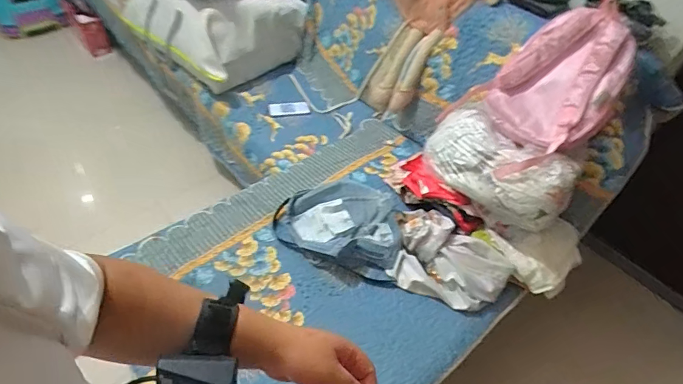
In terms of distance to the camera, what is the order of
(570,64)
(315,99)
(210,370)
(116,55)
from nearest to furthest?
(210,370)
(570,64)
(315,99)
(116,55)

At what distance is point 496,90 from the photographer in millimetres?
1206

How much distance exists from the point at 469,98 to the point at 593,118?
1.169 ft

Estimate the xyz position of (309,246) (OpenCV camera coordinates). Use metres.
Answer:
(-0.095, 0.162, 1.269)

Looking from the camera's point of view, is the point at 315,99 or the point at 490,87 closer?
the point at 490,87

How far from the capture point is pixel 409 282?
1.216 m

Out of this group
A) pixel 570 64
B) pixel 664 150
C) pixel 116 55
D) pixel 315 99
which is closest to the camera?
pixel 570 64

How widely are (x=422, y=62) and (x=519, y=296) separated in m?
0.818

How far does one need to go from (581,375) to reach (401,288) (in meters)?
0.741

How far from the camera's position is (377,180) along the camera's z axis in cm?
145.9

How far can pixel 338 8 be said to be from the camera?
1.833m

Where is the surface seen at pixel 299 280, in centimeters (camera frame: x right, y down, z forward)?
(-11.8, 25.1, 121.4)

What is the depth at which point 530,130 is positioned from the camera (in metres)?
1.170

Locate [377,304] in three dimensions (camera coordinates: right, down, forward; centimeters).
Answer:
(9.9, 31.3, 118.7)

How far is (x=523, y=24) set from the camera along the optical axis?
1.287 metres

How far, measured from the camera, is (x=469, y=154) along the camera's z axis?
1.230m

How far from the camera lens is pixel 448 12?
1.384 metres

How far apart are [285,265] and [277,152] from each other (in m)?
0.500

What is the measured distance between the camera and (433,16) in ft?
5.030

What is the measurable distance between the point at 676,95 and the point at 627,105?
20.1 centimetres

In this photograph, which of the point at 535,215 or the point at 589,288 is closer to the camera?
the point at 535,215

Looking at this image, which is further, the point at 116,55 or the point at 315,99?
the point at 116,55

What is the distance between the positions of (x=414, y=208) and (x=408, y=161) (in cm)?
20.5
